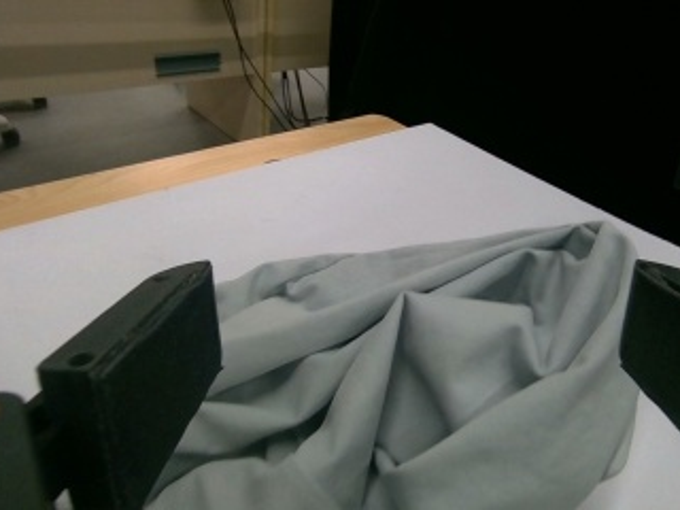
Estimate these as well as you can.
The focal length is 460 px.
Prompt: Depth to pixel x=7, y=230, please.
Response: About 0.378 meters

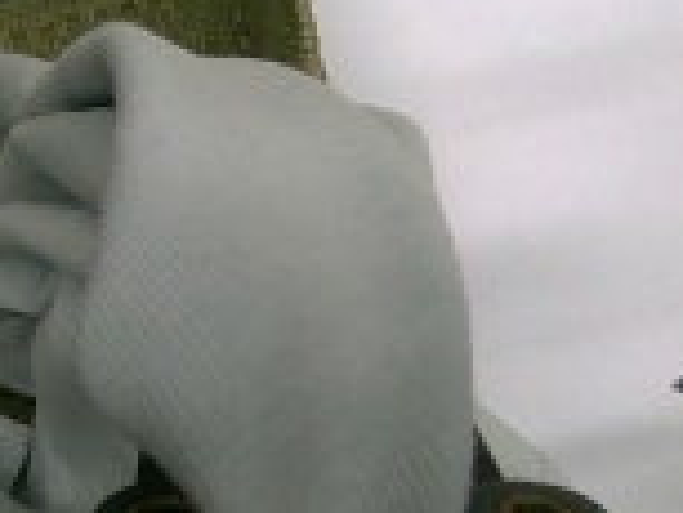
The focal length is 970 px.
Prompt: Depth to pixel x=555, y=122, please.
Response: About 0.461 meters

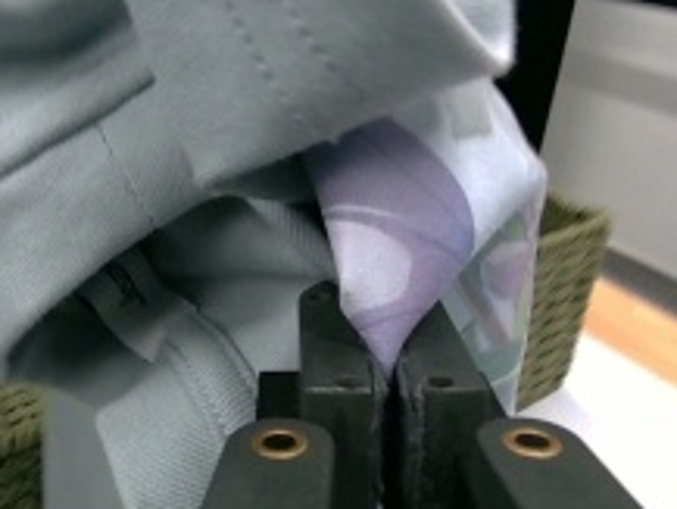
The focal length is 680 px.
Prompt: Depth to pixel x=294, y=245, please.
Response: About 0.121 meters

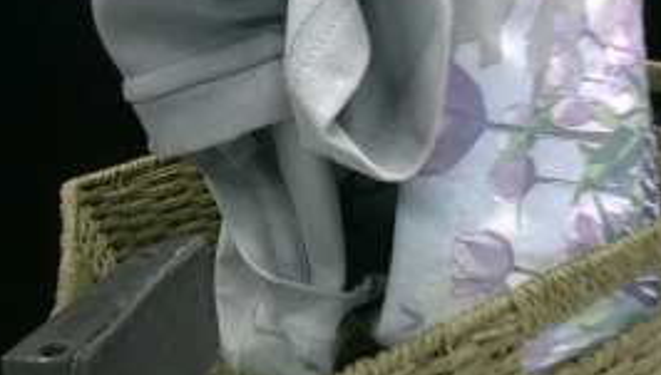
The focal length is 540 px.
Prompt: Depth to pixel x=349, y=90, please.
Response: About 0.145 meters

